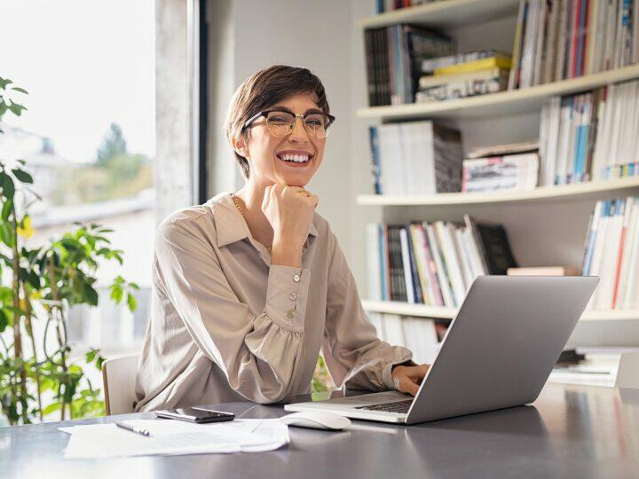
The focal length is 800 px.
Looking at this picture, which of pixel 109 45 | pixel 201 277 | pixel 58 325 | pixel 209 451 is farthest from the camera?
pixel 109 45

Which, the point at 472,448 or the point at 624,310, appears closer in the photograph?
the point at 472,448

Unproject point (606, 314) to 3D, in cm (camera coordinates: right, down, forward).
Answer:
(87, 23, 243)

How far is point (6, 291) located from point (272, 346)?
1.13m

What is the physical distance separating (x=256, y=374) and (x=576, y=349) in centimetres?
151

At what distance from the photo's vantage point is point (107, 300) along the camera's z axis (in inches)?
119

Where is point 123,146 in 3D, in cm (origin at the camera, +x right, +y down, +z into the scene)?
(-71, -33, 289)

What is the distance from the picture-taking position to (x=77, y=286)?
7.58ft

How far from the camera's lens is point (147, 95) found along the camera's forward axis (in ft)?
9.77

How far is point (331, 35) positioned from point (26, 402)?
1.87 m

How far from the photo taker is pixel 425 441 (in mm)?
1042

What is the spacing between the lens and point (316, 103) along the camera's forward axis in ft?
5.90

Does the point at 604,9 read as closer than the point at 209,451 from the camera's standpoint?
No

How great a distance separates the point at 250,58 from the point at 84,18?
622mm

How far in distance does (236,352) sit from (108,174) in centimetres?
157

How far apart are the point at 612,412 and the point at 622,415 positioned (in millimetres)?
33

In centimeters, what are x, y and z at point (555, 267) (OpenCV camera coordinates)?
(80, 9, 272)

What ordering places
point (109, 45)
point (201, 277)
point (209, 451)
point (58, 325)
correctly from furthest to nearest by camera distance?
point (109, 45) → point (58, 325) → point (201, 277) → point (209, 451)

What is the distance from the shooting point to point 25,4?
2.64 metres

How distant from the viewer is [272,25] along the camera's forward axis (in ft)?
10.3

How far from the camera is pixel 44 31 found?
2.69 metres

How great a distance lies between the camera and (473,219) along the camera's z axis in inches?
112

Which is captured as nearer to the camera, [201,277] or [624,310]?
[201,277]
